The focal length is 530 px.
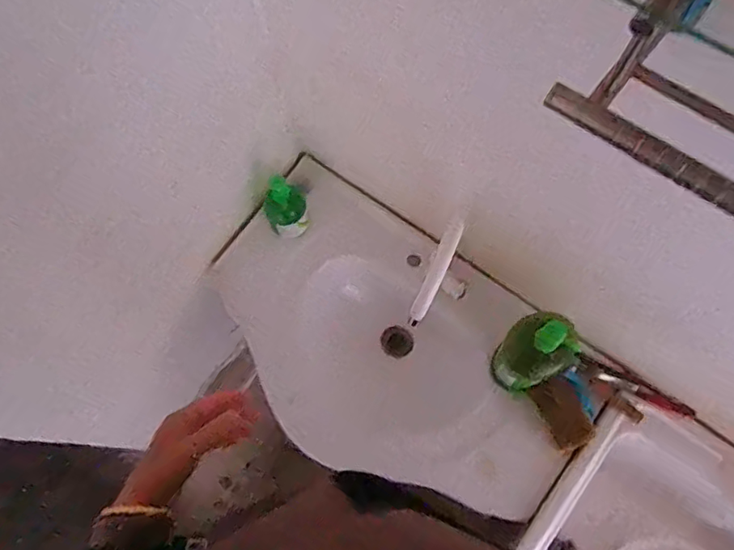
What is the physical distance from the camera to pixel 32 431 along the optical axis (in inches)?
36.24

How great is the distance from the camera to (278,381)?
3.420 feet

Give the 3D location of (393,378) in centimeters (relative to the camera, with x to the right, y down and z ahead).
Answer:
(5.2, 20.0, 104.1)

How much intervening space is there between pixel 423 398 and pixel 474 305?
0.202 metres

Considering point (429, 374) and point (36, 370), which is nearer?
point (36, 370)

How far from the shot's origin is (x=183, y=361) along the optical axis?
1.145 m

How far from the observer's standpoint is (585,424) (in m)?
0.897

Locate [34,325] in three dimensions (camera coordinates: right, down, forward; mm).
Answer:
(-519, 78, 833)

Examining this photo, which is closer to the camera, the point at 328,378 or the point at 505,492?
the point at 505,492

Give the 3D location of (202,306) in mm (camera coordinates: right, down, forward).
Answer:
(-346, 67, 1124)

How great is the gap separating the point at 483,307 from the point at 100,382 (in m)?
0.732

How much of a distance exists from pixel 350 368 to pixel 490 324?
0.281 metres

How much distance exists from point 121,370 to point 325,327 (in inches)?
15.82

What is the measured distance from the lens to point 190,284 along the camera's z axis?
1068 millimetres

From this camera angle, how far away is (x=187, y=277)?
105.4 cm

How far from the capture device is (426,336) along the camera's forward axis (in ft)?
3.406

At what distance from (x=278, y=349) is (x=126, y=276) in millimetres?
309

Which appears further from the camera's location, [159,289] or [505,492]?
[159,289]

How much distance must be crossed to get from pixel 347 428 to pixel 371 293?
10.35 inches

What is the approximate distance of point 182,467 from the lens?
19.41 inches

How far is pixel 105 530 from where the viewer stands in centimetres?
45.7
